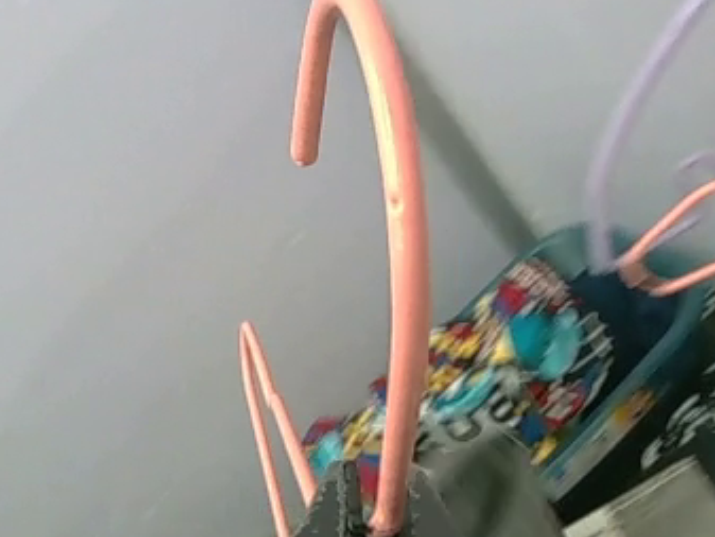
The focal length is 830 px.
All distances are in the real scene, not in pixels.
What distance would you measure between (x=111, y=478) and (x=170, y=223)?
0.239 metres

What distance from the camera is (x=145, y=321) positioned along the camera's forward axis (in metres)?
0.759

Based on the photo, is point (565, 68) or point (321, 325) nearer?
point (565, 68)

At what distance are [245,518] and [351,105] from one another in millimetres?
429

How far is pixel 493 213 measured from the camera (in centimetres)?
95.0

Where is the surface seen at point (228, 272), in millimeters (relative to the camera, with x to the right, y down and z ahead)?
(-121, 6, 796)

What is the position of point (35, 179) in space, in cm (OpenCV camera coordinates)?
(-26.2, -7.1, 70.0)

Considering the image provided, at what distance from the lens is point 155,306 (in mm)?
762

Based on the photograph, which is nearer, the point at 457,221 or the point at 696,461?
the point at 696,461

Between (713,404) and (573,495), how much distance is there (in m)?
0.151

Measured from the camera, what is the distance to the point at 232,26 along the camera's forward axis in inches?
30.45

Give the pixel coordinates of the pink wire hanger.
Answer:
(410, 283)

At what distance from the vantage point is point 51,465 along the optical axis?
0.728 m

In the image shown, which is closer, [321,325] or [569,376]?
[569,376]

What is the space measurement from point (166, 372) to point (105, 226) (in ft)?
0.473

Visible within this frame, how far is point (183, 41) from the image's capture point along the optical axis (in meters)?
0.752

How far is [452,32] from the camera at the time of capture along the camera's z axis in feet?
2.554

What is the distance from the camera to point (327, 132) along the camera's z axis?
0.836 m
